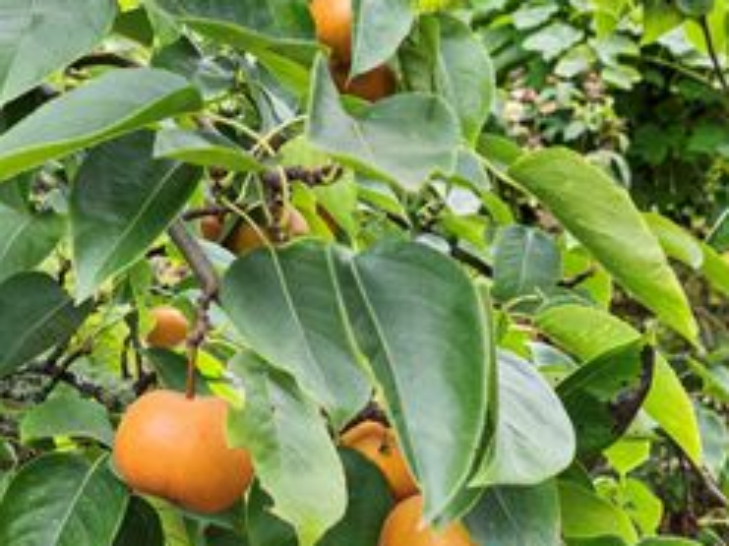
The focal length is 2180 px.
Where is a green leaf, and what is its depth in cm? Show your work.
Pixel: (426, 361)
Endpoints: (396, 243), (461, 512)
Span in pixels = √((461 − 396)² + (512 − 243)²) = 277 px
True span ≈ 11.3 cm
Distance from the camera = focal length × true span ÷ span in pixels = 2180 × 11.3 ÷ 277 = 88.9 cm
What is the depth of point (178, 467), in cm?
99.8
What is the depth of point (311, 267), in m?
0.956
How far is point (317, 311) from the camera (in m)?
0.939
